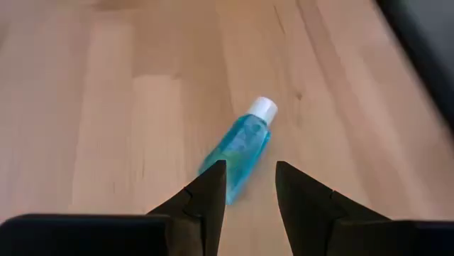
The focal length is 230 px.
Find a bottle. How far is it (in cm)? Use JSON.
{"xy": [241, 145], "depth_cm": 18.5}
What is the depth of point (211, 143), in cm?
20.9
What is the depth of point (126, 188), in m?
0.191
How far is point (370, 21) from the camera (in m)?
0.279
